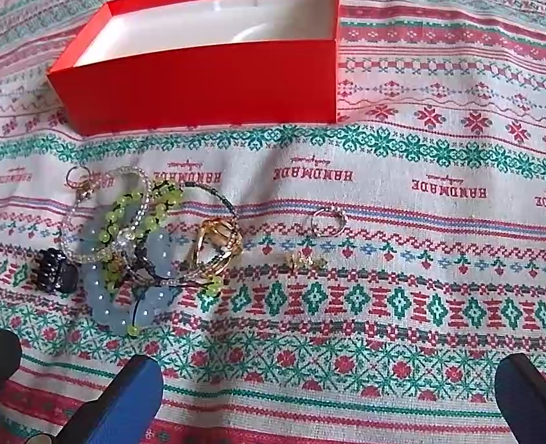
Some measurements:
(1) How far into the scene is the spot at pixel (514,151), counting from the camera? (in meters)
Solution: Maybe 0.197 meters.
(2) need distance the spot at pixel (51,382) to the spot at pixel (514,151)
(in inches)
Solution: roughly 10.9 inches
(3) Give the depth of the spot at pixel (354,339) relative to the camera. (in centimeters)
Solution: Roughly 14.9 centimeters from the viewpoint.
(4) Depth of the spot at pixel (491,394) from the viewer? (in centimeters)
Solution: 13.0 centimeters from the camera.
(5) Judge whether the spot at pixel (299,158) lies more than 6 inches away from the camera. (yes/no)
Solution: Yes
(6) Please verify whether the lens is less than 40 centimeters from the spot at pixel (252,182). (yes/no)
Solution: Yes
